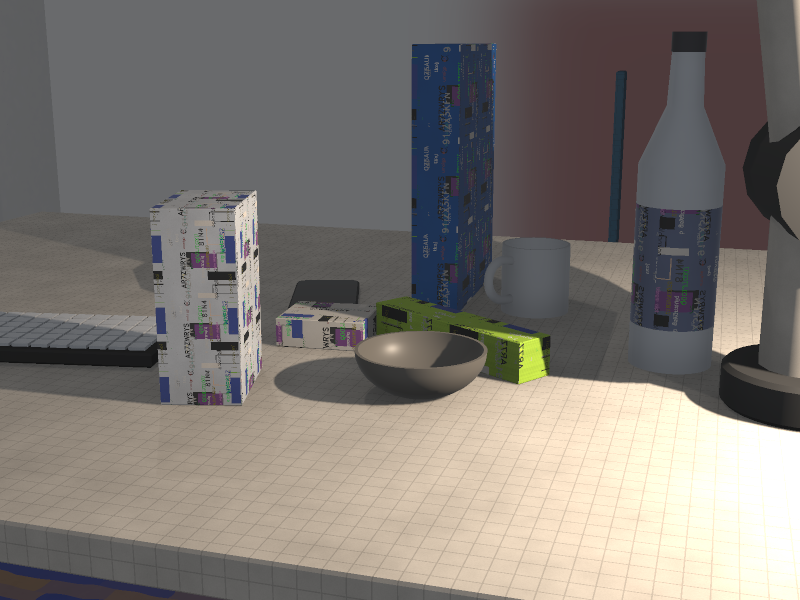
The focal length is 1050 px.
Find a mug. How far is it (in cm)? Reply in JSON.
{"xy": [532, 277], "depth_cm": 113.6}
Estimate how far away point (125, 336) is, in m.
1.01
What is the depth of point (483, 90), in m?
1.22
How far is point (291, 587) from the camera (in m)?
0.61
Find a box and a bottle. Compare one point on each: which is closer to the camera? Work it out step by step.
Box: pixel (452, 170), depth ≈ 112.2 cm
Bottle: pixel (678, 226), depth ≈ 92.3 cm
Compare the depths: 92.3 < 112.2
Closer to the camera: bottle
